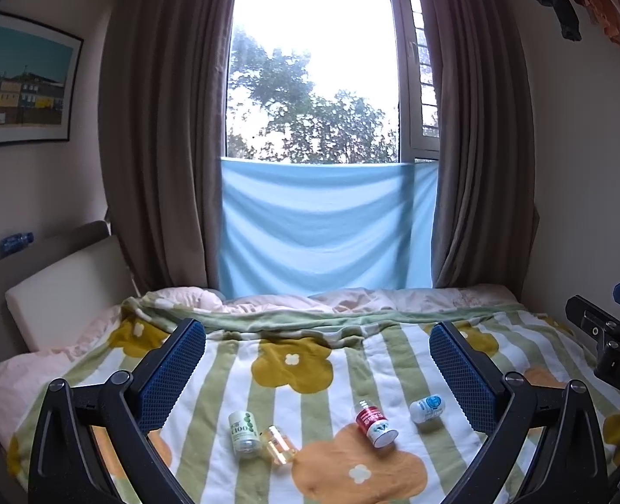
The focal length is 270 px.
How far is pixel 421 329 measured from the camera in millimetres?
863

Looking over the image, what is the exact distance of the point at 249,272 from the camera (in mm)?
1343

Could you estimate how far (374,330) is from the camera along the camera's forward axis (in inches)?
34.96

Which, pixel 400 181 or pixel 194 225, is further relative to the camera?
pixel 400 181

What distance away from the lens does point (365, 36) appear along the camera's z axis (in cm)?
103.7

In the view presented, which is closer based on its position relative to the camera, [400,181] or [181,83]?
[181,83]

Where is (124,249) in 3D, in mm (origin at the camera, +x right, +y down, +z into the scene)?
(-927, -8, 1109)

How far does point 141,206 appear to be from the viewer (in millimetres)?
1064

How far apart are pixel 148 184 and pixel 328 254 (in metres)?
0.919

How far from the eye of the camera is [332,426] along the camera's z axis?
57.5 centimetres

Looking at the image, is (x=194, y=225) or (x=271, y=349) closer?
(x=271, y=349)

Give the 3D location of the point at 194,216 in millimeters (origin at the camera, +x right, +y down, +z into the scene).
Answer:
(-494, -150, 1063)

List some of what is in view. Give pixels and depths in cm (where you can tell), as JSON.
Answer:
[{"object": "blue cloth", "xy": [323, 227], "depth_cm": 128.1}, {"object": "small clear amber cup", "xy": [281, 446]}, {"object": "red bottle", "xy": [375, 423], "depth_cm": 51.4}, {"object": "green label", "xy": [244, 434], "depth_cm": 49.3}, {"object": "white-and-blue bottle", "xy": [425, 408], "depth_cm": 53.7}, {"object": "flowered blanket", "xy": [362, 475], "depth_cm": 43.1}]

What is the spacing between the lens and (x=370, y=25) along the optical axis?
1011 mm

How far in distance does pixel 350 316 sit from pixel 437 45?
1.315 meters

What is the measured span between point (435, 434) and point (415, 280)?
916mm

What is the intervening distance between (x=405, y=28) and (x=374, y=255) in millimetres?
1260

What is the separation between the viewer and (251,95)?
1.137 meters
